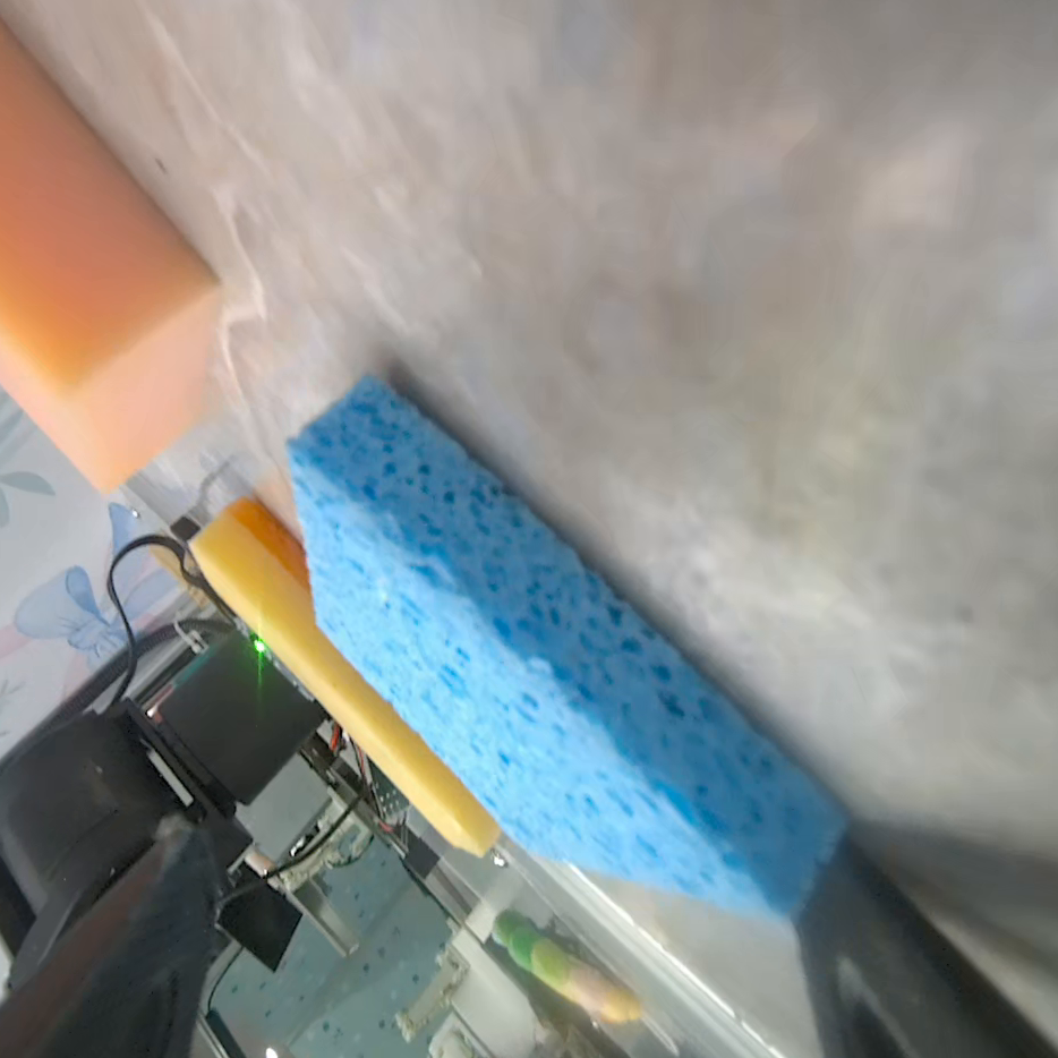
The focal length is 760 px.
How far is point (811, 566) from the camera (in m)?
0.064
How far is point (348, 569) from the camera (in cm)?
11.2
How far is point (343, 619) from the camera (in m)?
0.131
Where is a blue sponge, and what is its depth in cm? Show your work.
Pixel: (619, 767)
Edge pixels: (290, 451), (773, 914)
Size in pixels = sqrt((773 - 290)^2 + (914 - 451)^2) = 669 px
Actual size ≈ 7.4 cm
Distance = focal length * actual size / size in pixels = 760 * 7.4 / 669 = 8.4 cm
